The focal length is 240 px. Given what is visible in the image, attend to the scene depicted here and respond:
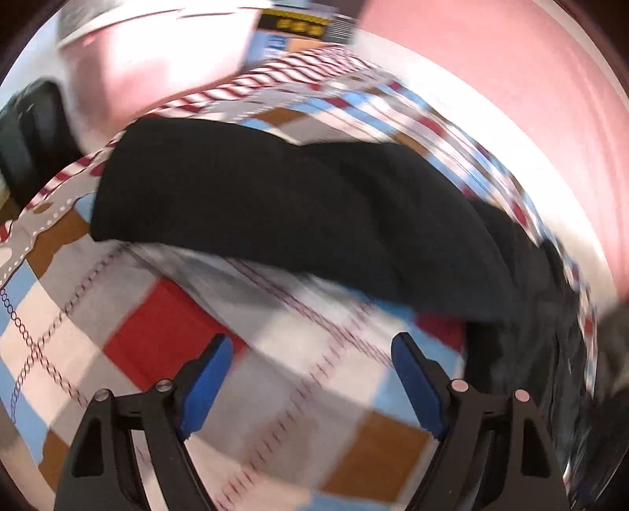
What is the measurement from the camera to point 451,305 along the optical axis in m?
0.141

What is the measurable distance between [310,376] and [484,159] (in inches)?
21.04

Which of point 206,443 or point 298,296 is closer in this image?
point 206,443

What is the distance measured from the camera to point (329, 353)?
0.130m

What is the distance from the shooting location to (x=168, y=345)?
0.103 metres

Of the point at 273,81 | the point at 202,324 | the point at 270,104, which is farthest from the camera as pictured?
the point at 273,81

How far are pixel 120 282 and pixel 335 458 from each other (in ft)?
0.505

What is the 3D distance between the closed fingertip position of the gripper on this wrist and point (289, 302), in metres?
0.021

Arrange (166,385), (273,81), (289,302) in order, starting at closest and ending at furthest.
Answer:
1. (166,385)
2. (289,302)
3. (273,81)

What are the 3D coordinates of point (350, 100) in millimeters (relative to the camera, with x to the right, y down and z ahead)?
(59, -257, 296)

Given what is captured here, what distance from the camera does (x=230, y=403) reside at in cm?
10.0

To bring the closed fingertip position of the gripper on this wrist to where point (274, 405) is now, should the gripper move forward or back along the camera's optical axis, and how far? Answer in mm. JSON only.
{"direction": "back", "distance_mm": 23}

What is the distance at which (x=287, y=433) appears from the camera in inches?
4.01

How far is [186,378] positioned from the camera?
70 mm

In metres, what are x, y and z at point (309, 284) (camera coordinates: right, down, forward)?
(-0.001, 0.008, 0.145)

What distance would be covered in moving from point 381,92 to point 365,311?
41.8cm

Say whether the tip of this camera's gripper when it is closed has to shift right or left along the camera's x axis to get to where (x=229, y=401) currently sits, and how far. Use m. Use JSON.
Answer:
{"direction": "left", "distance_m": 0.040}

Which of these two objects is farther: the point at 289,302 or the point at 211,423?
the point at 289,302

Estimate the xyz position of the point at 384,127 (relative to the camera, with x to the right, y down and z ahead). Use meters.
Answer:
(0.102, -0.200, 0.284)

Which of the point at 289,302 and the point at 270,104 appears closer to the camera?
the point at 289,302

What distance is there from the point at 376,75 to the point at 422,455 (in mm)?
601

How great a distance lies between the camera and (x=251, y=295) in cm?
13.0

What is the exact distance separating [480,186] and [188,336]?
0.447 metres

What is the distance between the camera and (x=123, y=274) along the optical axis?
109mm

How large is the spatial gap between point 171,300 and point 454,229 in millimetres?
184

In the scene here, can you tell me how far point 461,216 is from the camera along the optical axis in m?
0.152

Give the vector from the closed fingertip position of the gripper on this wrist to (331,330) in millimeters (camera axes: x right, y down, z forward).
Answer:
(12, 0, 6)
